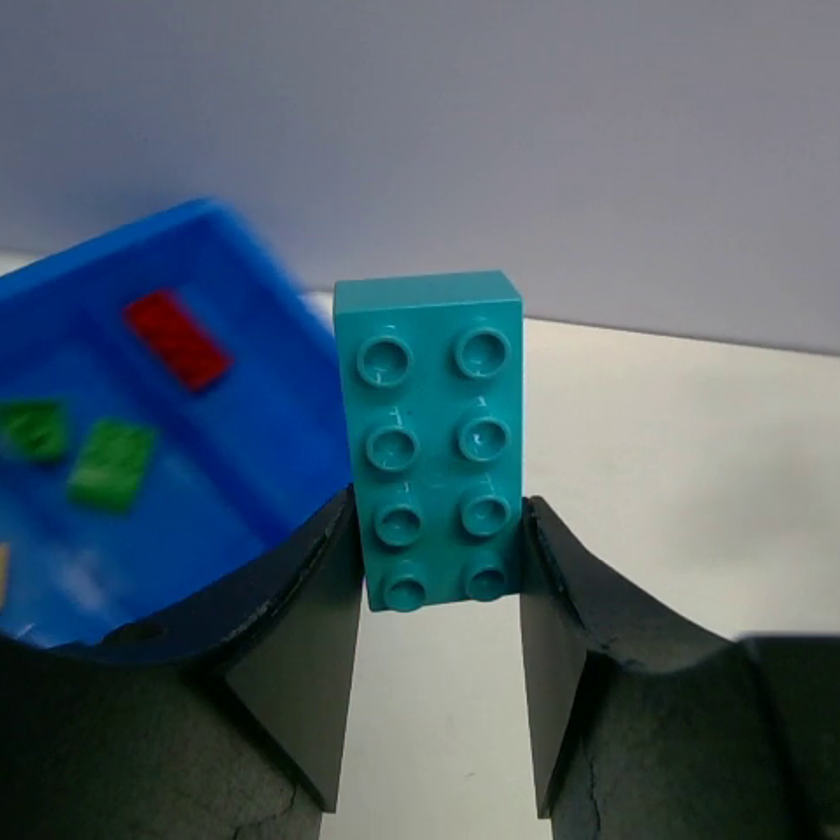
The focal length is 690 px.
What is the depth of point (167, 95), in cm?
34.0
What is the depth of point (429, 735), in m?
0.431
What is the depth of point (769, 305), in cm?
73.1
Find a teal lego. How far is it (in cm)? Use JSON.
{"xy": [427, 345], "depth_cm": 11.0}
